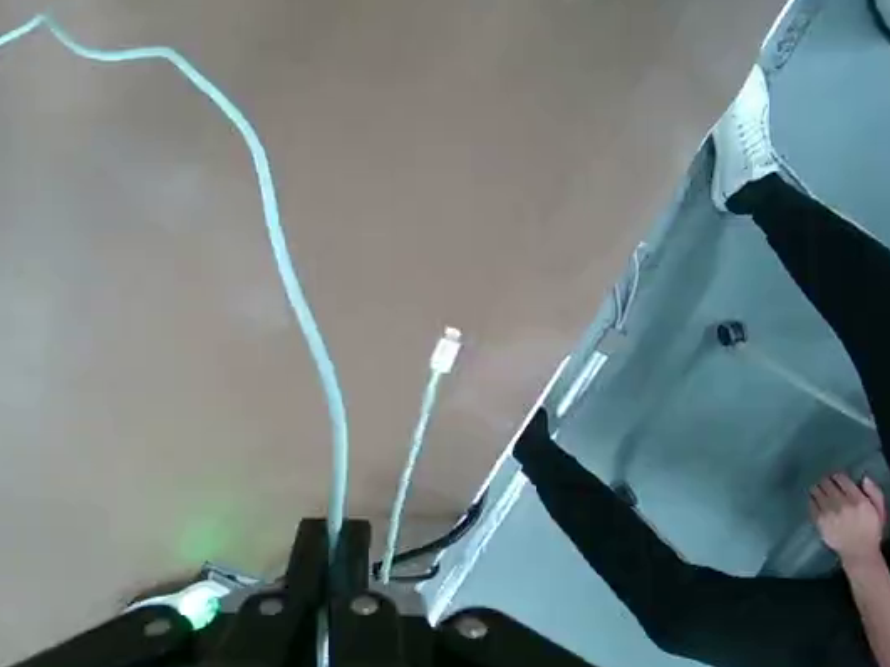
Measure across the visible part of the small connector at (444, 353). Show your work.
Physical size ≈ 4.0 cm
Edge pixels: (437, 371), (455, 328)
Size in pixels = √((455 − 437)² + (371 − 328)²) = 47 px
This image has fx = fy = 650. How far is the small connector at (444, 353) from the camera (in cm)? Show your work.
Depth = focal length × physical size / size in pixels = 650 × 4.0 / 47 = 55.3 cm
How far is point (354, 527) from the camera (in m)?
0.144
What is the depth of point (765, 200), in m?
1.189
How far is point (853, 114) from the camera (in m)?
1.264
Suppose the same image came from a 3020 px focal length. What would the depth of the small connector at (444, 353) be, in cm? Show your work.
Depth = focal length × physical size / size in pixels = 3020 × 4.0 / 47 = 257.0 cm
